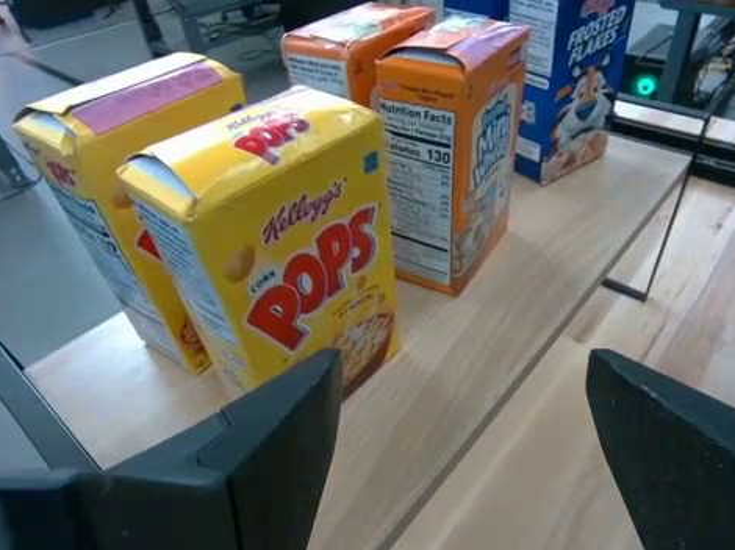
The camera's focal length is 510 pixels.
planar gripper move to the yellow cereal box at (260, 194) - Left by 57 millimeters, then up by 31 millimeters
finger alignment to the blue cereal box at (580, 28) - Right by 80 millimeters, then up by 96 millimeters
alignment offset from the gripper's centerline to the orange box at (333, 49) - Left by 51 millimeters, then up by 77 millimeters
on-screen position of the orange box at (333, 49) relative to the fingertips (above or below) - Above
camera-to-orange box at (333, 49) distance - 223 millimeters
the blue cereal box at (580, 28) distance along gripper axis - 232 millimeters
